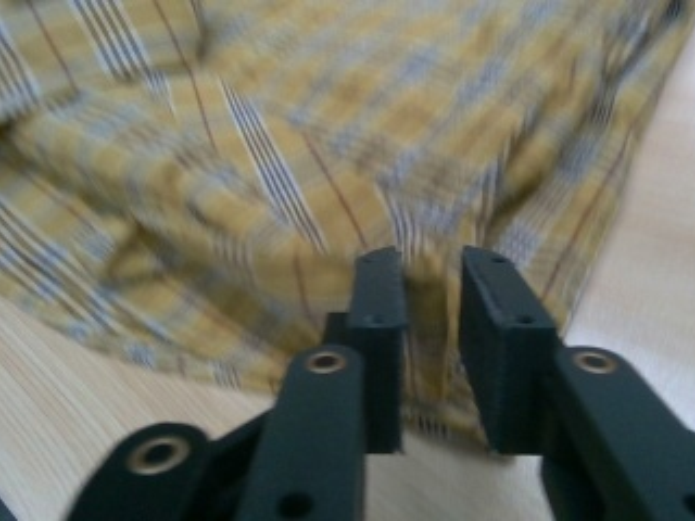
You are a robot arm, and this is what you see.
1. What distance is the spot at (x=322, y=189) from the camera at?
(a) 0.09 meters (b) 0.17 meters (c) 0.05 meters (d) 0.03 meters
(b)
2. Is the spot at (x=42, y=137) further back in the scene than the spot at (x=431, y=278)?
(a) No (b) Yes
(b)
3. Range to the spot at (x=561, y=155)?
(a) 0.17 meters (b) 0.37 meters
(a)
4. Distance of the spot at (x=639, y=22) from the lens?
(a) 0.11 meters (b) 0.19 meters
(b)
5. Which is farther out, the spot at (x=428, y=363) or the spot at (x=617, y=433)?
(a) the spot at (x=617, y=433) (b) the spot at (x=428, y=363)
(b)
